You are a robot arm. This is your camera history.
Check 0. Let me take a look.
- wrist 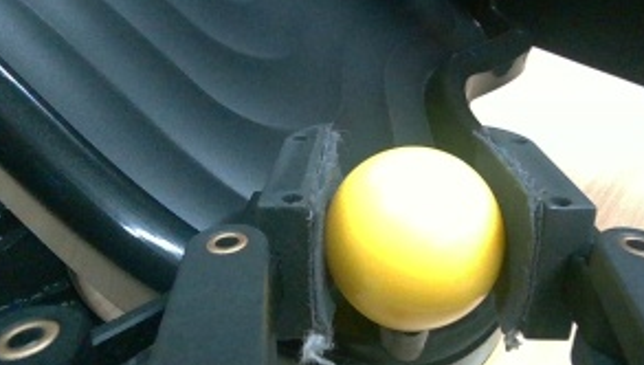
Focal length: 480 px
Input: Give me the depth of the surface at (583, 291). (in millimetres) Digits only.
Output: 72
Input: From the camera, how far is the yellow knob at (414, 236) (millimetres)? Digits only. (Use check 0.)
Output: 81
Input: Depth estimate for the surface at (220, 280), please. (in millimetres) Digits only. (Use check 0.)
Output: 67
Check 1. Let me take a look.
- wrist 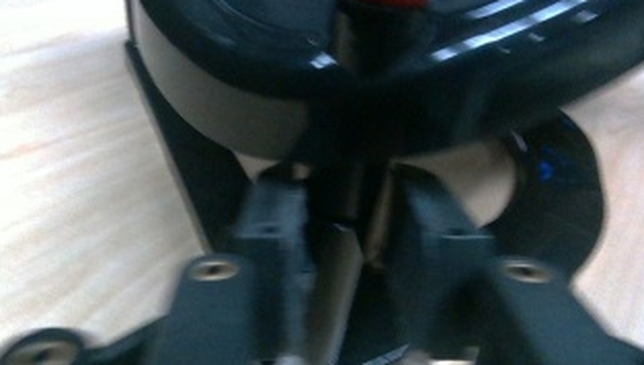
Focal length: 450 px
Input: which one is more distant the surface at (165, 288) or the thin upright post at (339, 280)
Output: surface at (165, 288)
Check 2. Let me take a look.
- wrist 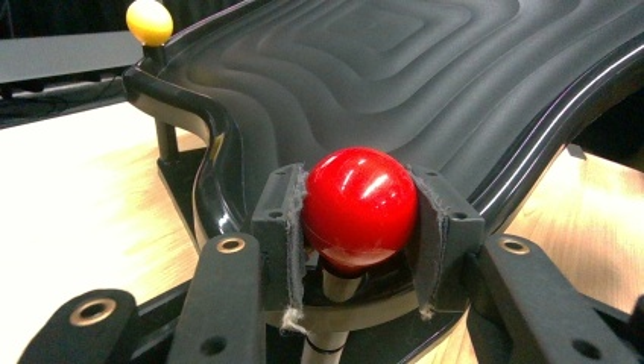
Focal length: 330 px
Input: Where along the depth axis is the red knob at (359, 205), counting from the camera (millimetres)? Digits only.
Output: 82
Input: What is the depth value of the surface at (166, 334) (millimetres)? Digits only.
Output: 65
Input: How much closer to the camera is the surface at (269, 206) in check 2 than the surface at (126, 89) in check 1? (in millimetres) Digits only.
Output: 185
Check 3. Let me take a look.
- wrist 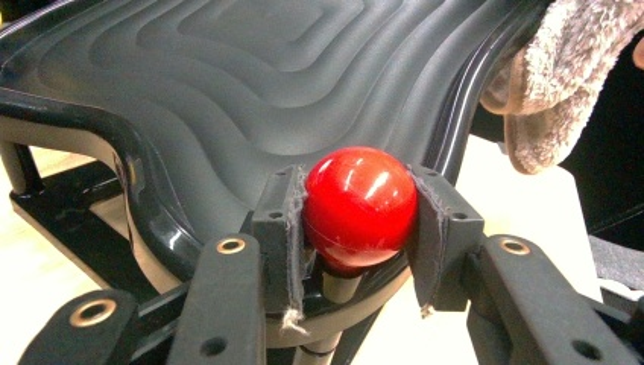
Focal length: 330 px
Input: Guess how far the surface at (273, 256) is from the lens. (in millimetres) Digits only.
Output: 75
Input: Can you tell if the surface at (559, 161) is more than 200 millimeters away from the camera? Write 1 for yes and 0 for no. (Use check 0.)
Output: 1
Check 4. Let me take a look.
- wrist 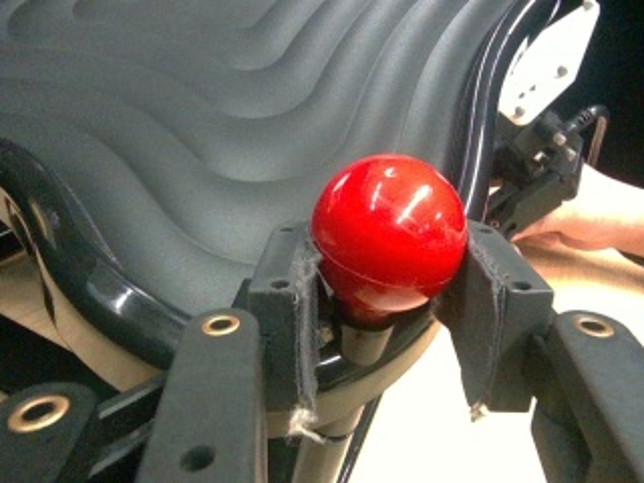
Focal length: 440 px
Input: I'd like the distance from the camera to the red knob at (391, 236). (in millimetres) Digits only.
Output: 84
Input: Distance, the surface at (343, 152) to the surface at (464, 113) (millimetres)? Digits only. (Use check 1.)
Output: 23
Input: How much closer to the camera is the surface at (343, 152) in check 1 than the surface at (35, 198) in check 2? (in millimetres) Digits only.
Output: 184
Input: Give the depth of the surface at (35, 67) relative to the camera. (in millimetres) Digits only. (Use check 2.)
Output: 1318
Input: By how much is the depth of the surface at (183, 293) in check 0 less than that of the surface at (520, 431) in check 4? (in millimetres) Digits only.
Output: 154
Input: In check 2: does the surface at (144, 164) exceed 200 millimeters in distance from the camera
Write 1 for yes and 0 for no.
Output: 1
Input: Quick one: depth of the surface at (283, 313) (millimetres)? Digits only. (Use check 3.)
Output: 82
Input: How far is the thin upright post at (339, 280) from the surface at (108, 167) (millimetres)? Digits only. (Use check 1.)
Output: 156
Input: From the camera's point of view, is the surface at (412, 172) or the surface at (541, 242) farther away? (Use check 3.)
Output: surface at (541, 242)
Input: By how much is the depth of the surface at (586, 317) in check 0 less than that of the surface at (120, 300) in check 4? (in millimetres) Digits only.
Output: 24
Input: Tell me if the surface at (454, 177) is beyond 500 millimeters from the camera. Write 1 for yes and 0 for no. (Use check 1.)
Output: 0
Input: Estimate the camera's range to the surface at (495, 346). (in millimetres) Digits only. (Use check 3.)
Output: 63
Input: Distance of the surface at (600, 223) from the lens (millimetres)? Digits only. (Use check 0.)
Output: 296
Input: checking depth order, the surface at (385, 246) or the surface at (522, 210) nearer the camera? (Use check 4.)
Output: surface at (385, 246)
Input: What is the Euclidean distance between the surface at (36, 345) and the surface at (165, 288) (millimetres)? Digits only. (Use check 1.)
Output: 103
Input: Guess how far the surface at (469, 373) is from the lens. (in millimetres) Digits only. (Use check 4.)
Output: 85
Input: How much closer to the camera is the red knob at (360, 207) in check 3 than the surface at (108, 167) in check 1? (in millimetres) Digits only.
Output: 124
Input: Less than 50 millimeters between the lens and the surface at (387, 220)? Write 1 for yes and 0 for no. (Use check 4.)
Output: 0
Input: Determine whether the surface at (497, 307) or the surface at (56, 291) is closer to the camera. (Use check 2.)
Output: surface at (497, 307)
